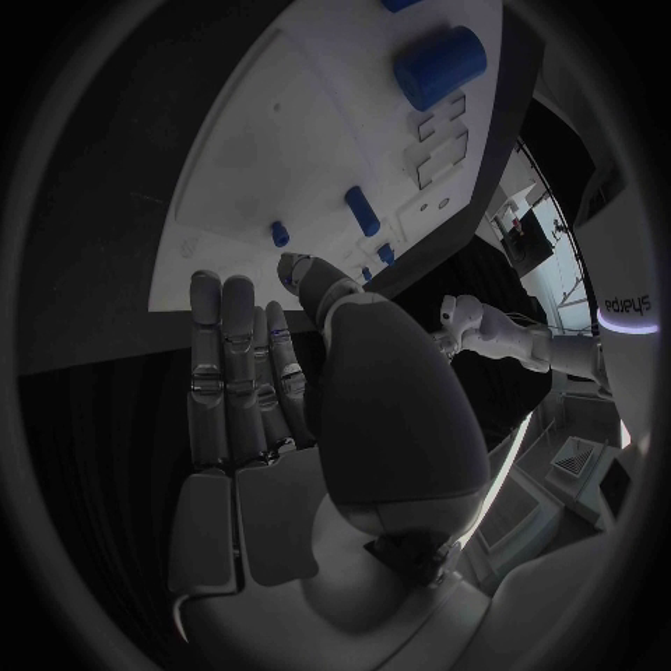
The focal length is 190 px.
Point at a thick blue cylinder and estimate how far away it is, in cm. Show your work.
Position in the image: (369, 222)
Opposite edges: (350, 189), (375, 234)
Size in pixels = √((375 - 350)² + (234 - 189)²) = 51 px
Physical size ≈ 4.1 cm
Distance from the camera = focal length × physical size / size in pixels = 190 × 4.1 / 51 = 15.3 cm
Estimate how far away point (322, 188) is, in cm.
13.3
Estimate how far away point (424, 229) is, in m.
0.306
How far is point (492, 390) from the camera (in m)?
1.032
